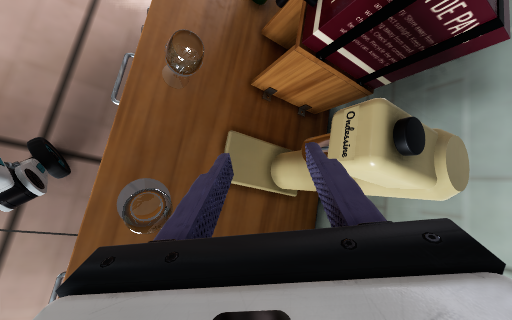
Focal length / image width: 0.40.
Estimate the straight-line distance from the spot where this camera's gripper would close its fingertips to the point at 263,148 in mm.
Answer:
412

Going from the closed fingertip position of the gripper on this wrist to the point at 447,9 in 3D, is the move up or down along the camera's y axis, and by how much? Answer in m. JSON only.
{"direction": "up", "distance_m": 0.231}

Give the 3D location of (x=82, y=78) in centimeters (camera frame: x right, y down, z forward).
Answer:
(-95.6, -44.9, 118.4)

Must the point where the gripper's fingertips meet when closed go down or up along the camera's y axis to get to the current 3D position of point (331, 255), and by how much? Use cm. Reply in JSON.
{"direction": "down", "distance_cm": 2.9}

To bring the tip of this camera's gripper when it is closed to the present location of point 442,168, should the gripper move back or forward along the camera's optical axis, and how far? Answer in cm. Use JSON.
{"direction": "forward", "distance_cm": 7.9}

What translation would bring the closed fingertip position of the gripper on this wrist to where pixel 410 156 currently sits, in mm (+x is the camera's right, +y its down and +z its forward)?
(176, -4, 53)

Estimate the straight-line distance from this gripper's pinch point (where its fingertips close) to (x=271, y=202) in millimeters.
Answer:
454

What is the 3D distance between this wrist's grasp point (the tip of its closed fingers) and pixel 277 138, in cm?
47.0

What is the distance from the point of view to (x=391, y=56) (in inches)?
17.47

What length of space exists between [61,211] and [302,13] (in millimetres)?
1396

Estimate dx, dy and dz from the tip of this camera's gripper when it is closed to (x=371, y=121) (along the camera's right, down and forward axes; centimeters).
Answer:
(12.1, -4.4, 3.9)

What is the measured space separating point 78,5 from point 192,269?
1738 millimetres

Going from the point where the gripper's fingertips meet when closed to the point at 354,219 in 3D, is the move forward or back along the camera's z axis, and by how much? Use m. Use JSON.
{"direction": "back", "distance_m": 0.116}

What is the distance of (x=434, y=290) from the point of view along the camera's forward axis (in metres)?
0.050

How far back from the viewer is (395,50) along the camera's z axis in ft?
1.400

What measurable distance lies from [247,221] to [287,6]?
582 millimetres

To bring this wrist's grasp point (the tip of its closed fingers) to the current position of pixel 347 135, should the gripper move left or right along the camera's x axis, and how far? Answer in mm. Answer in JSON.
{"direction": "right", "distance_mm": 103}

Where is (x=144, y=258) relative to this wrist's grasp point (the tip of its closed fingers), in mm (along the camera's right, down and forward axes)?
(-51, 35, -133)

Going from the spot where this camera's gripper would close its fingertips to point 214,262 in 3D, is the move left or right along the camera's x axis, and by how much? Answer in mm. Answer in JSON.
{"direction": "left", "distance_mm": 25}

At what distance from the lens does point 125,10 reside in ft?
4.301
